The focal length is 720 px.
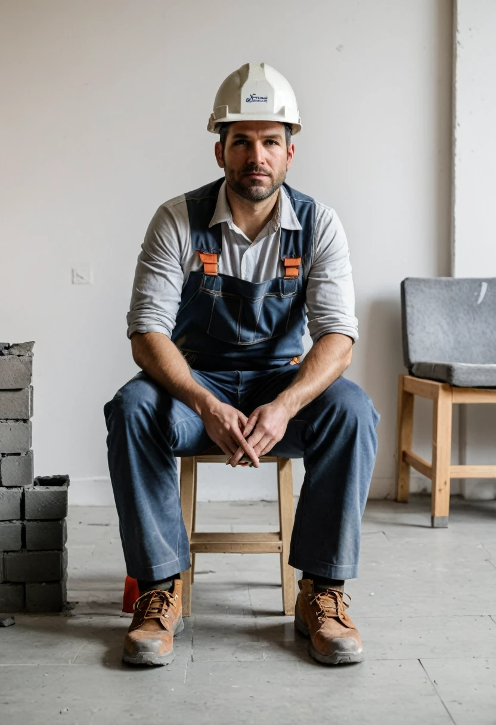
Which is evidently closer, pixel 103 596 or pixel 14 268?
pixel 103 596

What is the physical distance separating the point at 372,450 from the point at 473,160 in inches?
76.0

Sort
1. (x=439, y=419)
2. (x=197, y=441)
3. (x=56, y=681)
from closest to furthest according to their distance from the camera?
(x=56, y=681) < (x=197, y=441) < (x=439, y=419)

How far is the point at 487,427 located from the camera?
323 cm

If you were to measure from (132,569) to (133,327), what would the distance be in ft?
1.96

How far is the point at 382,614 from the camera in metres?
1.87

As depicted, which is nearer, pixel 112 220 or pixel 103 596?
pixel 103 596

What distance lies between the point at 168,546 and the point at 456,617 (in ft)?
2.51

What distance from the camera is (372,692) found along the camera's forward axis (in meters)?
1.43

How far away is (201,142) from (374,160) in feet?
2.50

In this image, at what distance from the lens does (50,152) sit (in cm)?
309

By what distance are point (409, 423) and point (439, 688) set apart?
70.2 inches

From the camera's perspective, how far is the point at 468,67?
10.2ft

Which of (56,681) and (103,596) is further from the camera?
(103,596)

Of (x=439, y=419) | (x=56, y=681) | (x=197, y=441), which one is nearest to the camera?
(x=56, y=681)

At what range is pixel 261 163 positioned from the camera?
1.89 m

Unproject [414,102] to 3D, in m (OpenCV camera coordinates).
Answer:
(0.73, -1.14, 3.16)

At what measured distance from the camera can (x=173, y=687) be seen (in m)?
1.46

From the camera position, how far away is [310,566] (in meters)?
1.70

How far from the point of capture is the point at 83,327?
314 centimetres

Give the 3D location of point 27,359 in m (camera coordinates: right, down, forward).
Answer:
(-0.57, -0.01, 1.88)

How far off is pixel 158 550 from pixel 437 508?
143 cm

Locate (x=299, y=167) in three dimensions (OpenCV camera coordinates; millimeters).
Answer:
(226, -857, 3170)
